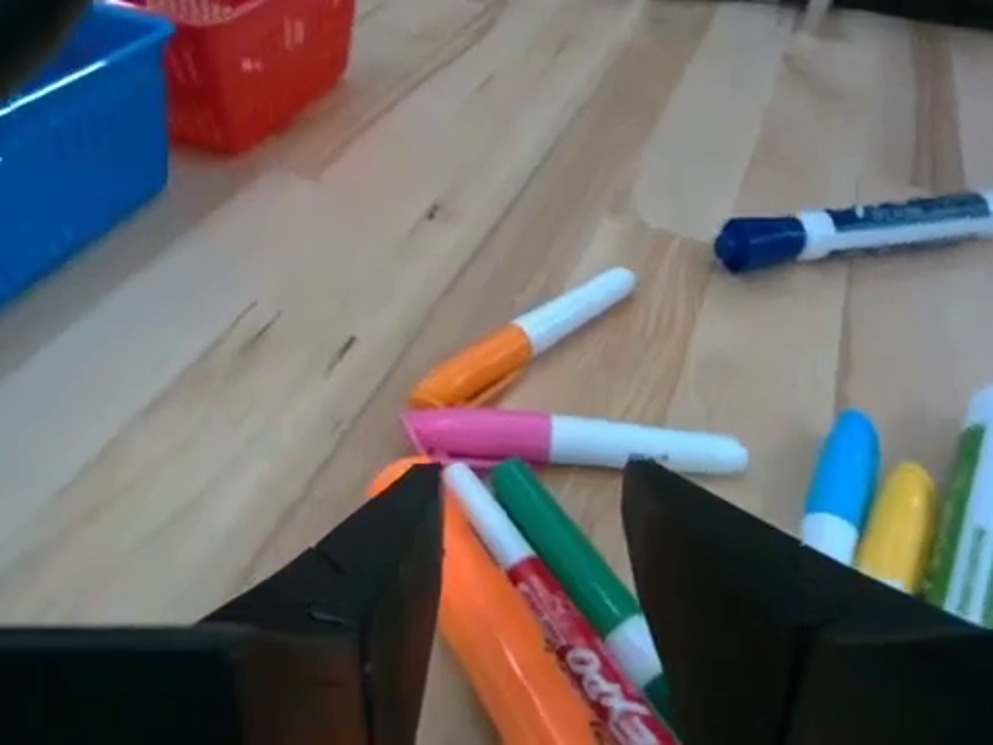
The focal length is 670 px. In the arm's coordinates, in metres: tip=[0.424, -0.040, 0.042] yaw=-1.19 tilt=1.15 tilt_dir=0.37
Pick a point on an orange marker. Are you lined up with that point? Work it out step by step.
Orange marker: at (536, 706)
Spot straight below the gripper: (526, 597)
Error right in the image ≈ 0.000 m
Error up in the image ≈ -0.021 m
Image right, in the arm's axes = (cos(yaw), sin(yaw)) = (cos(-1.19), sin(-1.19)) = (0.372, -0.928)
Image up, in the arm's axes = (-sin(yaw), cos(yaw)) = (0.928, 0.372)
Move = error right · image right + error up · image up = 0.000 · (0.372, -0.928) + (-0.021) · (0.928, 0.372) = (-0.019, -0.008) m
Target = tip + move = (0.424, -0.040) + (-0.019, -0.008) = (0.405, -0.048) m
Distance to move = √((-0.019)² + (-0.008)²) = 0.021 m
Lined up (within 0.02 m)? 0.021 ≥ 0.02, so no
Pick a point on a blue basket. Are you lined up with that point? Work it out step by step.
Blue basket: at (52, 168)
Spot straight below the gripper: (526, 597)
Error right in the image ≈ -0.137 m
Error up in the image ≈ 0.121 m
Image right, in the arm's axes = (cos(yaw), sin(yaw)) = (cos(-1.19), sin(-1.19)) = (0.372, -0.928)
Image up, in the arm's axes = (-sin(yaw), cos(yaw)) = (0.928, 0.372)
Move = error right · image right + error up · image up = -0.137 · (0.372, -0.928) + 0.121 · (0.928, 0.372) = (0.061, 0.172) m
Target = tip + move = (0.424, -0.040) + (0.061, 0.172) = (0.485, 0.132) m
Distance to move = √(0.061² + 0.172²) = 0.182 m
Lined up (within 0.02 m)? 0.182 ≥ 0.02, so no
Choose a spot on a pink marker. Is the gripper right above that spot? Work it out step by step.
Pink marker: at (476, 435)
Spot straight below the gripper: (526, 597)
Error right in the image ≈ -0.010 m
Error up in the image ≈ 0.044 m
Image right, in the arm's axes = (cos(yaw), sin(yaw)) = (cos(-1.19), sin(-1.19)) = (0.372, -0.928)
Image up, in the arm's axes = (-sin(yaw), cos(yaw)) = (0.928, 0.372)
Move = error right · image right + error up · image up = -0.010 · (0.372, -0.928) + 0.044 · (0.928, 0.372) = (0.037, 0.026) m
Target = tip + move = (0.424, -0.040) + (0.037, 0.026) = (0.461, -0.014) m
Distance to move = √(0.037² + 0.026²) = 0.045 m
Lined up (within 0.02 m)? 0.045 ≥ 0.02, so no
